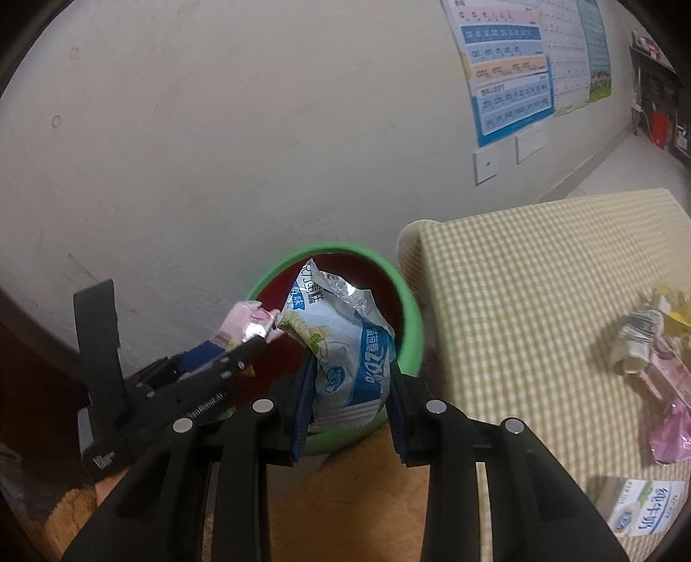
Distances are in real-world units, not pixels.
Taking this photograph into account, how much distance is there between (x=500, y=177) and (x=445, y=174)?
0.208m

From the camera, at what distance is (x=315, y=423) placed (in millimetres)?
102

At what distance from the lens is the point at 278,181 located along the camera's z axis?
15.19 inches

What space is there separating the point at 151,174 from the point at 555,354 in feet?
1.758

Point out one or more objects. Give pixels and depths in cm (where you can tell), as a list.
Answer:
- milk carton (648, 509)
- yellow checked cloth (539, 280): 22.3 cm
- pink wrapper (673, 428)
- crumpled blue-and-white wrapper (350, 349): 10.5 cm

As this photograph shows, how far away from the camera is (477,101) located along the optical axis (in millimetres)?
399

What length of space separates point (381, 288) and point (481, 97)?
483 mm

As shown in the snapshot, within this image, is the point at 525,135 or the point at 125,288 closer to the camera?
the point at 125,288

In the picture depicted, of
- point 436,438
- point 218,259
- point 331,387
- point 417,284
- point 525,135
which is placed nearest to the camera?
point 436,438

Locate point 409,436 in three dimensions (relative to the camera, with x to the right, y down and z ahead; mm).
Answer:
(19, 43, 68)

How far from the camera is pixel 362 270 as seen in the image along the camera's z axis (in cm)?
31.2

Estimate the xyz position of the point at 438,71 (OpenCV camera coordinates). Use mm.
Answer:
(166, -398, 335)

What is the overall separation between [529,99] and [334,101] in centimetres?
54.3

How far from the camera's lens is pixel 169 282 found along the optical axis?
409 mm

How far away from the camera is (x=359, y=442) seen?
191 millimetres

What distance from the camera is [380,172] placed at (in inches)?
17.54

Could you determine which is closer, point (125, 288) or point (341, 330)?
point (341, 330)

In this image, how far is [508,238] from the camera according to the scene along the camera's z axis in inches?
10.38
